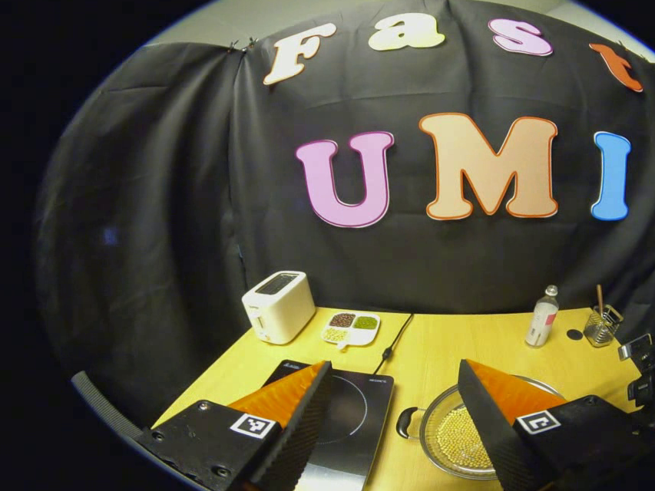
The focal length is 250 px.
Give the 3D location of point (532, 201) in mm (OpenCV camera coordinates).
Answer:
(460, -129, 412)

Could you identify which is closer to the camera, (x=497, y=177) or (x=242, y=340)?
(x=497, y=177)

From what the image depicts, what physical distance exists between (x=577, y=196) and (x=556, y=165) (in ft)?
0.351

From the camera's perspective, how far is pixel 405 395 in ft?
1.283

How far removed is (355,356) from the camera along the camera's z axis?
1.797ft

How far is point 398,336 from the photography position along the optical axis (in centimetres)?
56.7

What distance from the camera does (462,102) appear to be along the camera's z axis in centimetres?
41.6

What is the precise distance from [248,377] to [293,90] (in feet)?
2.954

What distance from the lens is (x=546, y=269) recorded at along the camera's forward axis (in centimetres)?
44.2

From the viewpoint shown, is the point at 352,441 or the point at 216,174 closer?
the point at 352,441

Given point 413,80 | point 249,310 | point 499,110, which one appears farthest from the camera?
point 249,310

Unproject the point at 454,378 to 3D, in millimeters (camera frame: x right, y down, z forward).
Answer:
(251, 324, 395)

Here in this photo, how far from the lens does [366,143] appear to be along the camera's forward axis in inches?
22.01

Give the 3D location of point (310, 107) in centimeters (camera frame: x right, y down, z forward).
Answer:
(-7.6, -43.8, 59.7)

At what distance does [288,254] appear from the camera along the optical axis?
0.785 m

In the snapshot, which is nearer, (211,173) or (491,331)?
(491,331)

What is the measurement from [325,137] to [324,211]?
0.231m

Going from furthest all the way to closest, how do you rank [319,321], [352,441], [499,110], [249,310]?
[319,321] → [249,310] → [499,110] → [352,441]

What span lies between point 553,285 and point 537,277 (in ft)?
0.213

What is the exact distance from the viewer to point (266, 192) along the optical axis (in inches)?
29.51

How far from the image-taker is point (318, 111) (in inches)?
23.23

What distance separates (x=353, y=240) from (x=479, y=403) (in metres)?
0.596

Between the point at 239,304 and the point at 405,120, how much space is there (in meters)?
0.891
